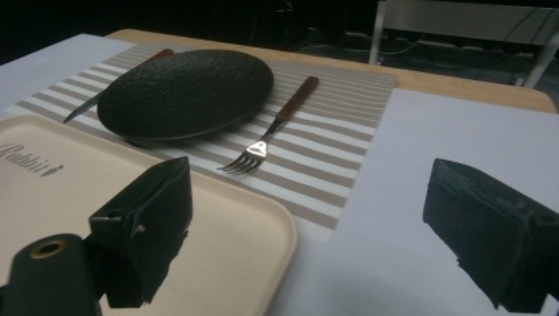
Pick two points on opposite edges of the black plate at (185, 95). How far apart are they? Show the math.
Actual size ≈ 20.3 cm
Edges: (100, 119), (270, 71)
Size in the image = √((270 - 100)² + (119 - 71)²) = 177 px
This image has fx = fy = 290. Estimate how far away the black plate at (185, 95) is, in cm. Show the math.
Distance from the camera = focal length × actual size / size in the image = 290 × 20.3 / 177 = 33.3 cm
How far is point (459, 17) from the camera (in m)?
1.362
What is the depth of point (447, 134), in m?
0.291
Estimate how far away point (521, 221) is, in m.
0.061
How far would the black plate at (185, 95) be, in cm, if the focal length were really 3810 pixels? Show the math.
Distance from the camera = focal length × actual size / size in the image = 3810 × 20.3 / 177 = 437.0 cm
